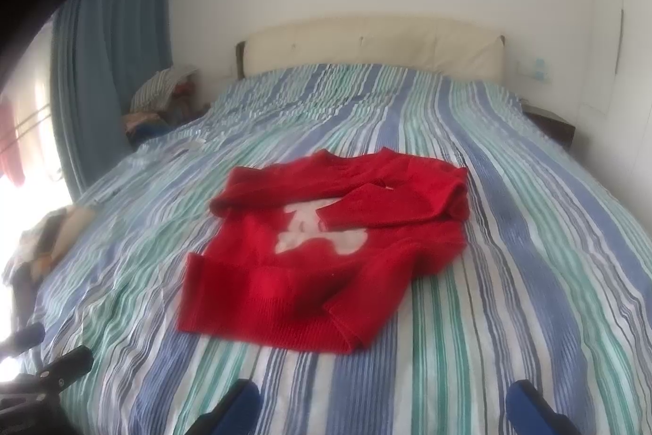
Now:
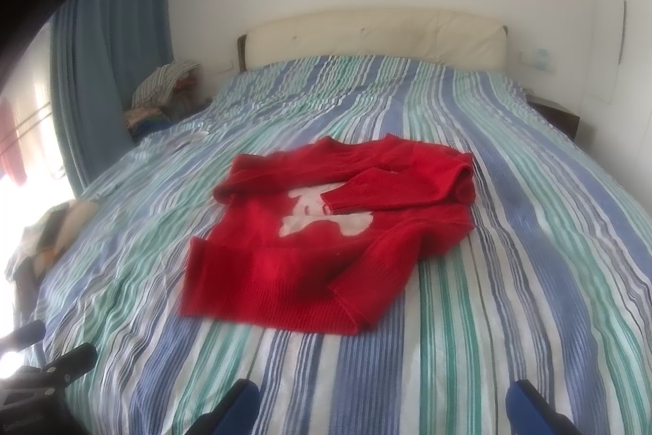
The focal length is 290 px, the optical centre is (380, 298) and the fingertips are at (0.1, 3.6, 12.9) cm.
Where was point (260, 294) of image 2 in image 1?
[257, 311]
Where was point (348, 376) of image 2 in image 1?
[343, 395]
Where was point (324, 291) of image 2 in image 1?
[319, 311]
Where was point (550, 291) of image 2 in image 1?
[541, 309]
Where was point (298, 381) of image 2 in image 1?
[294, 399]
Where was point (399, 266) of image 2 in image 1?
[393, 287]
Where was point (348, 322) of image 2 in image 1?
[342, 342]
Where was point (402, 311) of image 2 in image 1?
[395, 331]
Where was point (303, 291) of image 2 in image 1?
[299, 310]
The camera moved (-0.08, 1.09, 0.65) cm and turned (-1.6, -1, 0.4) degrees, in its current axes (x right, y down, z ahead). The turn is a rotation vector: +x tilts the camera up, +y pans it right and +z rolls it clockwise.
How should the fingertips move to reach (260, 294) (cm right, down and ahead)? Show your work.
Same point in image 1: (257, 311)
Lens distortion: too large to triangulate
Depth by eye ≈ 25.7 cm
Right of the camera ≈ -11.3 cm
Down from the camera ≈ -0.4 cm
From the fingertips = (right, down, depth) - fingertips = (-11.3, -0.4, 25.7) - (0.1, 3.6, 12.9) = (-11.4, -4.0, 12.8) cm
Would closing now pinch that exact spot? no
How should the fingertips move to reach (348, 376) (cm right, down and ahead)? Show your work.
Same point in image 1: (343, 395)
Lens distortion: too large to triangulate
Depth by eye ≈ 21.3 cm
Right of the camera ≈ -2.4 cm
Down from the camera ≈ 5.9 cm
From the fingertips = (right, down, depth) - fingertips = (-2.4, 5.9, 21.3) - (0.1, 3.6, 12.9) = (-2.5, 2.3, 8.4) cm
Would closing now pinch that exact spot? no
